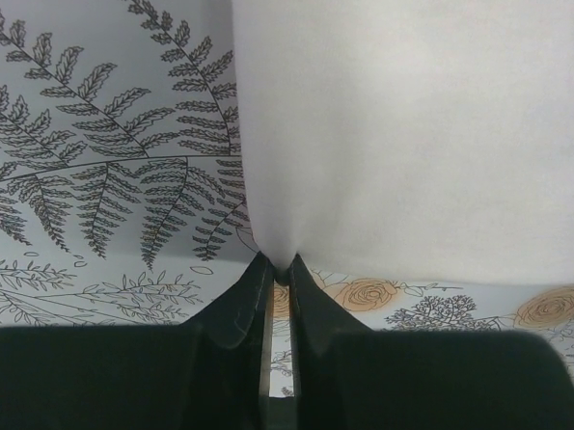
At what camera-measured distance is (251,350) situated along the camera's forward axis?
0.266ft

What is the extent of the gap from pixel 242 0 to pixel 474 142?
0.240ft

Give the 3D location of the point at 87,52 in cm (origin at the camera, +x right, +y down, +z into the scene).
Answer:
(-4.9, -4.0, 9.1)

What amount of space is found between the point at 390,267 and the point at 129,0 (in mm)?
120

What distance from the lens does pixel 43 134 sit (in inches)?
4.15

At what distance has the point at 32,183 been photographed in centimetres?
11.6

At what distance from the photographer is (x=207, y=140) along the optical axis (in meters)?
0.111

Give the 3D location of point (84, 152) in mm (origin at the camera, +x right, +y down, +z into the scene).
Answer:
(-60, -18, 110)

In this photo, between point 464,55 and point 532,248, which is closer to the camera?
point 464,55

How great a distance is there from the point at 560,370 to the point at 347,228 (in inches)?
3.90

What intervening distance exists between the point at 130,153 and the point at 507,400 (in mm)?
110

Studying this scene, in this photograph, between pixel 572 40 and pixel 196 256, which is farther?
pixel 196 256

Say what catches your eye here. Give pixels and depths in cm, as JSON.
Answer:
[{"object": "cloth", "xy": [415, 124], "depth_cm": 10.4}]

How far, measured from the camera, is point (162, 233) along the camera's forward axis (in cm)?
13.6

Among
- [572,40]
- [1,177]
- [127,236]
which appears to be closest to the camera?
[572,40]

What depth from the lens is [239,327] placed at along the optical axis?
0.077m

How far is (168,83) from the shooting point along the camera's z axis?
0.323ft

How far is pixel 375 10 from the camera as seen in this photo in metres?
0.084
